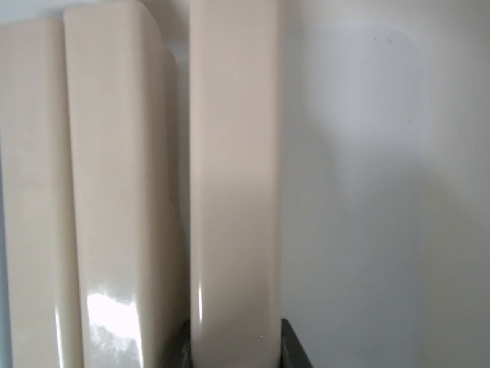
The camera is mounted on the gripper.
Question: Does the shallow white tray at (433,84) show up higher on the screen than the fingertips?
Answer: Yes.

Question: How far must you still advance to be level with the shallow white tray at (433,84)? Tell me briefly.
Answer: Looks like 3.6cm.

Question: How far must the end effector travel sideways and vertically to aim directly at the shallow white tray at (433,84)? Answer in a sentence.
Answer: Go 6.9cm right and 7.7cm up.

